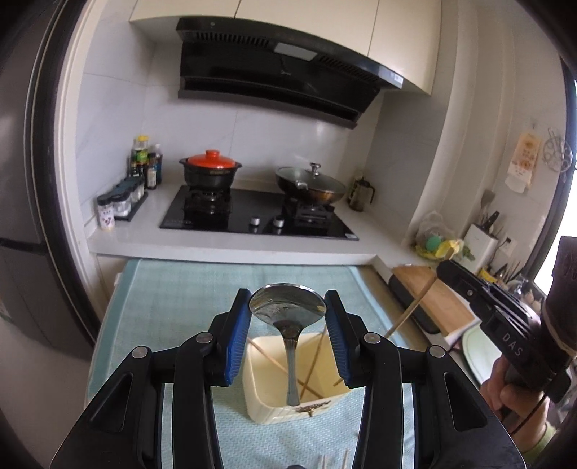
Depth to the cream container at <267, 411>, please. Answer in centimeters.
24.4 cm
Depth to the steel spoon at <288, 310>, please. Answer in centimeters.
11.1 cm
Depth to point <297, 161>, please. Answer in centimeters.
115.3 cm
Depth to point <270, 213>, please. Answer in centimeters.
91.8 cm
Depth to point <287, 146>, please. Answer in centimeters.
109.7 cm
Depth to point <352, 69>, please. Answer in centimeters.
68.0 cm
